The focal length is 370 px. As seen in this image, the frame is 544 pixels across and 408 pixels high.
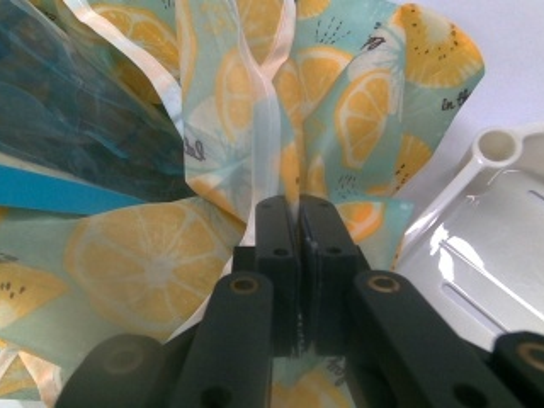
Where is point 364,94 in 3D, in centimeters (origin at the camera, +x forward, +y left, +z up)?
(11.1, -2.7, 3.3)

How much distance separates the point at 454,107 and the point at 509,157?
1.35 inches

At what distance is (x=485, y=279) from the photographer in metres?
0.17

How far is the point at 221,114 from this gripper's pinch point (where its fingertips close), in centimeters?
4.0

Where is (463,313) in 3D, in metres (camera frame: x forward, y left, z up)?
(0.164, -0.084, -0.048)

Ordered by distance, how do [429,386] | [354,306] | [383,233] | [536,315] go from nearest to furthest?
[429,386], [354,306], [383,233], [536,315]

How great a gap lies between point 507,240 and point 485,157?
4.7 cm

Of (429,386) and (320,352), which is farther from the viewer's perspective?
(320,352)

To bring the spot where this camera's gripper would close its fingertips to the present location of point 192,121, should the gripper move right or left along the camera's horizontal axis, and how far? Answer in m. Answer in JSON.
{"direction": "left", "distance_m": 0.030}

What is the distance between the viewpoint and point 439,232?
0.17 meters

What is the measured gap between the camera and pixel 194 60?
0.11 metres

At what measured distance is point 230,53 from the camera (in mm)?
113

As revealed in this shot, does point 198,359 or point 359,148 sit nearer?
point 198,359

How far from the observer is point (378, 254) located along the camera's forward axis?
0.361 feet

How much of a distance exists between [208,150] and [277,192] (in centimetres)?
2.6

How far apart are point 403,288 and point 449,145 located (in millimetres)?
137

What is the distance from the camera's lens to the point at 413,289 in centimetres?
6.8

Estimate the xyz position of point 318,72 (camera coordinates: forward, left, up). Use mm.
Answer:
(122, -15, 44)

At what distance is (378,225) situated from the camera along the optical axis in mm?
110

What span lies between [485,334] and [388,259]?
0.08 m

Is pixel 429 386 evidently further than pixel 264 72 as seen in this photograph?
No

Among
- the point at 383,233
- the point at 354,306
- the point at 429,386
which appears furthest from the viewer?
the point at 383,233

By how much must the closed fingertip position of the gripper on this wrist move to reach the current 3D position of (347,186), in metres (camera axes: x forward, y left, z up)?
(0.012, -0.020, 0.012)

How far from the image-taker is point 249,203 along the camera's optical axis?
0.395 ft

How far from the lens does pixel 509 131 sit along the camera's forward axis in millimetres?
141

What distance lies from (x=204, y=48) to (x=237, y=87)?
0.02m

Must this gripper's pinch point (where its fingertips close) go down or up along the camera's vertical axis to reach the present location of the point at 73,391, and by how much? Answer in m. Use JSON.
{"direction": "down", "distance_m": 0.019}
